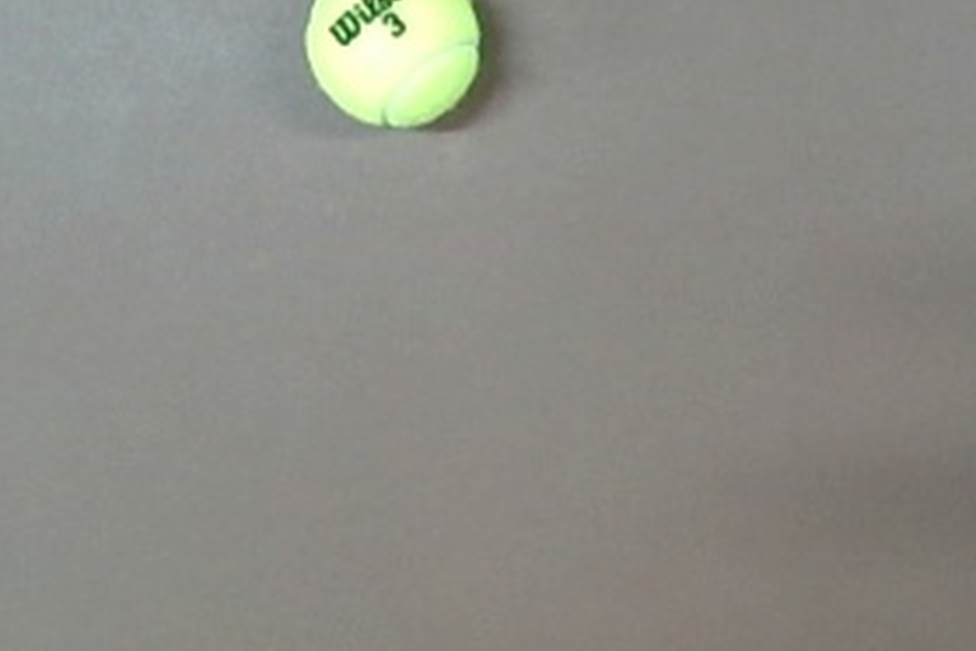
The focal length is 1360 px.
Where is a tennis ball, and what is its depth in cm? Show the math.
Pixel: (390, 19)
Edge pixels: (306, 42), (477, 42)
Span in the image = 477 - 306 = 171 px
True span ≈ 6.7 cm
Distance from the camera = focal length · true span / span in the image = 1360 · 6.7 / 171 = 53.3 cm
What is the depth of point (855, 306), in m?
0.602
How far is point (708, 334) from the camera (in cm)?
60.5
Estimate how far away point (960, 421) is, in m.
0.612
